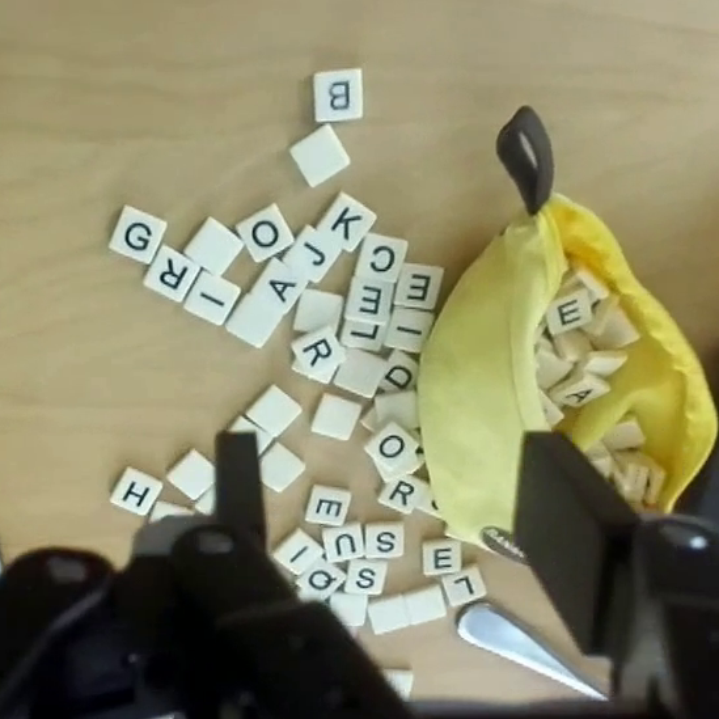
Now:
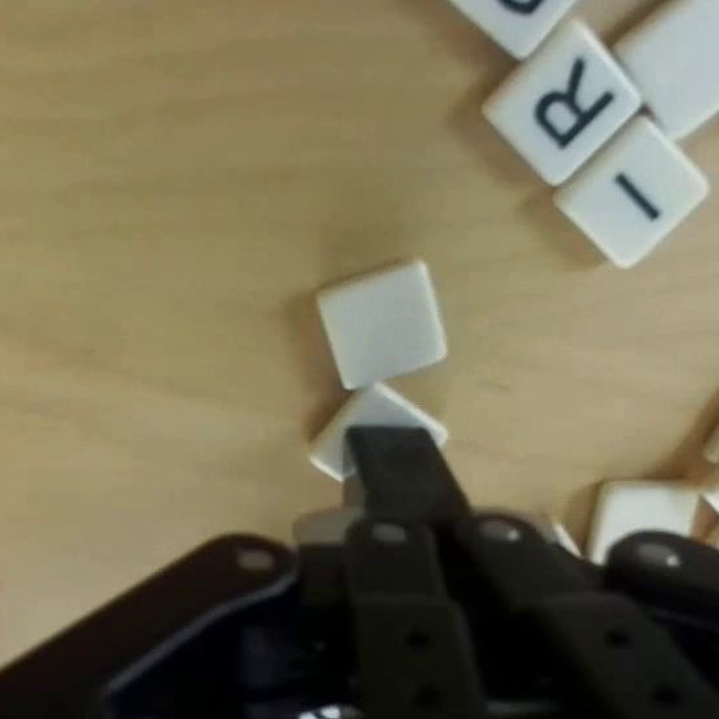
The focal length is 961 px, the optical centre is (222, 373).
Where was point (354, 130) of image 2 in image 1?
[99, 298]
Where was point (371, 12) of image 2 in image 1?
[91, 259]
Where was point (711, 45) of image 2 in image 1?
[217, 242]
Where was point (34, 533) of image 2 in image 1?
[25, 472]
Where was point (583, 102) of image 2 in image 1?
[177, 272]
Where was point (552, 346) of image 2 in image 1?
[207, 359]
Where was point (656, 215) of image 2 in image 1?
[223, 304]
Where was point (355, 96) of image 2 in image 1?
[95, 287]
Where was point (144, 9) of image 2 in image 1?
[12, 276]
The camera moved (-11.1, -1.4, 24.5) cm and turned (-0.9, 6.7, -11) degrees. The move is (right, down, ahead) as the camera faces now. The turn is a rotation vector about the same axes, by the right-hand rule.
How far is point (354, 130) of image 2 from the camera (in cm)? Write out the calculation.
Same point in image 1: (99, 298)
Lens distortion: small
With the camera's turn undone = (99, 298) rotated by (0.9, -6.7, 11) degrees = (2, 248)
Disparity in x = 2 - 354 = -352 px
Pixels from centre = 2 - 222 = -220 px
Depth = (focal length * move right - pixels from centre * move ahead) / disparity = (961 * (-11.1) - (-220) * 24.5) / (-352) = (-10667.1 - (-5390)) / (-352) = -5277.1 / (-352) = 15.0 cm
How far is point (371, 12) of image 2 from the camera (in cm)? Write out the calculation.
Same point in image 1: (91, 259)
Lens distortion: small
With the camera's turn undone = (91, 259) rotated by (0.9, -6.7, 11) degrees = (1, 207)
Disparity in x = 1 - 371 = -370 px
Pixels from centre = 1 - 222 = -221 px
Depth = (focal length * move right - pixels from centre * move ahead) / disparity = (961 * (-11.1) - (-221) * 24.5) / (-370) = (-10667.1 - (-5414.5)) / (-370) = -5252.6 / (-370) = 14.2 cm
